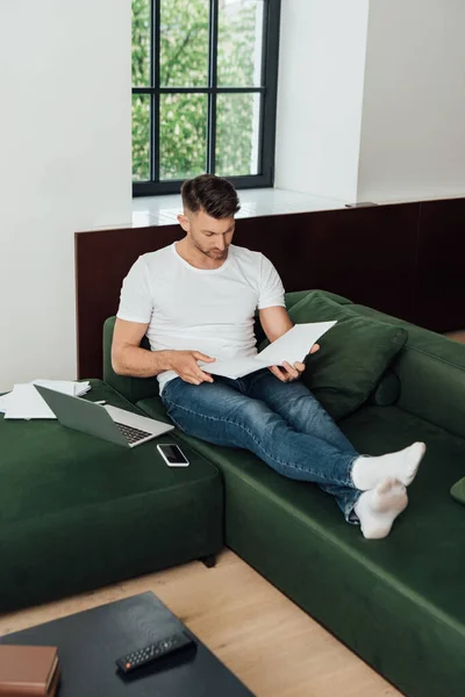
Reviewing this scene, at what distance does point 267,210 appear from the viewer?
4449 mm

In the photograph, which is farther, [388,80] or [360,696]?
[388,80]

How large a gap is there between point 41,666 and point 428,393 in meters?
1.76

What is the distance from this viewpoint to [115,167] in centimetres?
392

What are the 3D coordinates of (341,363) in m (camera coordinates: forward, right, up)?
(3.18, 0.37, -0.05)

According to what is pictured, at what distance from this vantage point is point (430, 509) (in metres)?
2.55

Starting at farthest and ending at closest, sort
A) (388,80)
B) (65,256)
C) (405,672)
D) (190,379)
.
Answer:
(388,80) > (65,256) > (190,379) > (405,672)

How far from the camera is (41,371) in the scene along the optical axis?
3.97m

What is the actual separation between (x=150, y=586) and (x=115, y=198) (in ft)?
5.89

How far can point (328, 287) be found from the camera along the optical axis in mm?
4633

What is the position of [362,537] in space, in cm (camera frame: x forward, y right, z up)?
(244, 33, -49)

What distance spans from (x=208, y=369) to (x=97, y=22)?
1631mm

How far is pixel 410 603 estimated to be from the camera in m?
2.22

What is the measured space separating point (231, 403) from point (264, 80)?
2.57 meters

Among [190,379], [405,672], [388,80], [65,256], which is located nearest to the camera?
[405,672]

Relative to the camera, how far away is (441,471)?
2.78 meters

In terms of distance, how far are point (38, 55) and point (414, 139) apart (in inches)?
84.1

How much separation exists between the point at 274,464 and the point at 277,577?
0.32 m

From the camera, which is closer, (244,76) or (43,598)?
(43,598)

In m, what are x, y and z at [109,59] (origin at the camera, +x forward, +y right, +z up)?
(3.79, -0.49, 1.16)

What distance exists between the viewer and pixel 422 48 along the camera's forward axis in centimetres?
475

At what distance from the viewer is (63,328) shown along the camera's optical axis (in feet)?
13.0

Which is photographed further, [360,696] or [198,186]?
[198,186]
